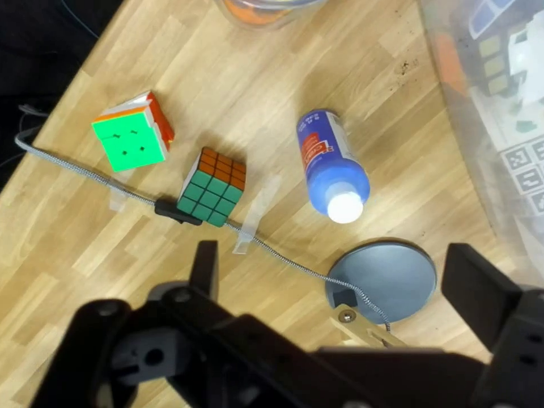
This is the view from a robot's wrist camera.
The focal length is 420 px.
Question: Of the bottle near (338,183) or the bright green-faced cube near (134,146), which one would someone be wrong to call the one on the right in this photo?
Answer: the bright green-faced cube

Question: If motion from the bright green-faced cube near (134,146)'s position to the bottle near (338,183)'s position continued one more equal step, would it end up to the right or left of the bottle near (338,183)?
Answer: right

